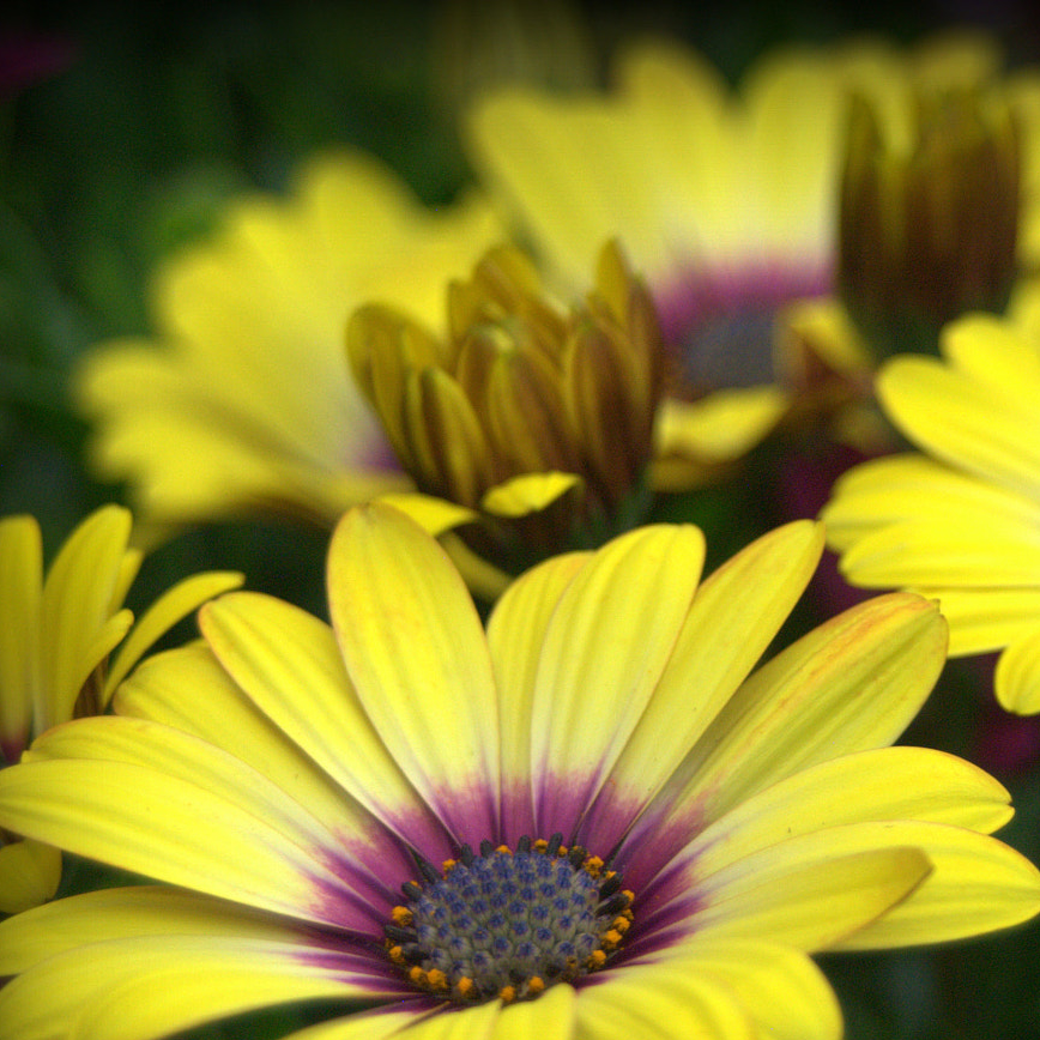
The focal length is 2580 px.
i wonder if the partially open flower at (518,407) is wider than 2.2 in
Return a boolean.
false
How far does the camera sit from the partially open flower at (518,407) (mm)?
Around 182 mm.
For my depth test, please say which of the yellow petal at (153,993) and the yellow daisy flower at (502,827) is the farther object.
The yellow daisy flower, by depth.
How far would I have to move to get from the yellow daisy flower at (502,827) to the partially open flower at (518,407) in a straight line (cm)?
approx 3.0 cm
